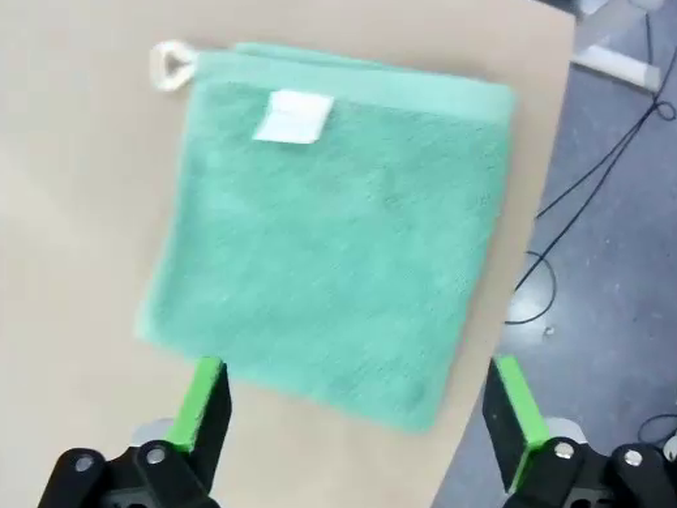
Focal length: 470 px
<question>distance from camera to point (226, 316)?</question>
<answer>254 mm</answer>
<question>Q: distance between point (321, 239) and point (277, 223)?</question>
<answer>25 mm</answer>
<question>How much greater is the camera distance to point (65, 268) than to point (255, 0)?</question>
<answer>58 mm</answer>
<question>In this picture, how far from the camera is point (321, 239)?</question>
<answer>247 mm</answer>
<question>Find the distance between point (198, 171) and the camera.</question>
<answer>254 mm</answer>
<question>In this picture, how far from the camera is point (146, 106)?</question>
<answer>270 mm</answer>
